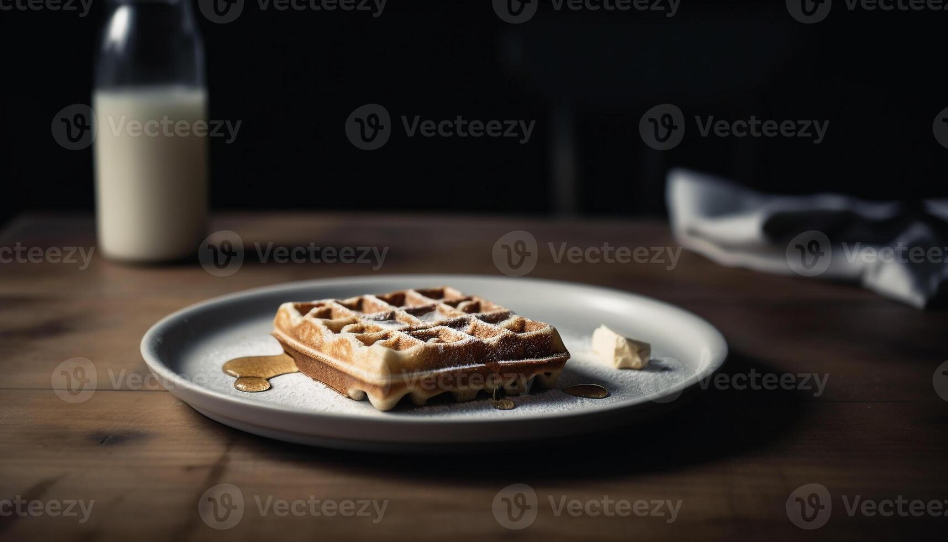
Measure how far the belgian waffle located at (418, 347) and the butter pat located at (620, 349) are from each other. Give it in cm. approx. 10.0 centimetres
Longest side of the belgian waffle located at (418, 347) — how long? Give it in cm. approx. 12.7 centimetres
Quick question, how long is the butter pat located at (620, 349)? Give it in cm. approx. 2.7 centimetres
